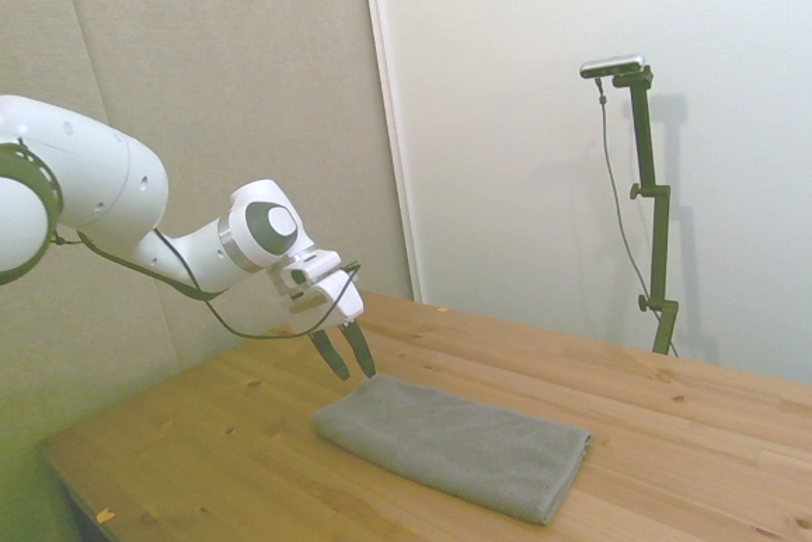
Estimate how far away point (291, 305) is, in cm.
94.7
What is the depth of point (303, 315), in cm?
92.4
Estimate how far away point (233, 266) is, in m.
0.786
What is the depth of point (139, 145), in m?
0.596
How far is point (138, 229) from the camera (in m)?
0.603
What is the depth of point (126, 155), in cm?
57.8
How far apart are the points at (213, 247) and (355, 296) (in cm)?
21.4
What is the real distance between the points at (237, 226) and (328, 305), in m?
0.182
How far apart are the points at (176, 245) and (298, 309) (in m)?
0.231
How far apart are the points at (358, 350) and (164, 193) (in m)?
0.393
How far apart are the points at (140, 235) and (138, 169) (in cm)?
8.6
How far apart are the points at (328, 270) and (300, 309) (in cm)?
11.4
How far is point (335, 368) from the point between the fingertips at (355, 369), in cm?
4.3
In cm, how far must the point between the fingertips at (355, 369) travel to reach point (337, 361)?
4.5
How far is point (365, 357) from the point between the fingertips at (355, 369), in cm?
5.4
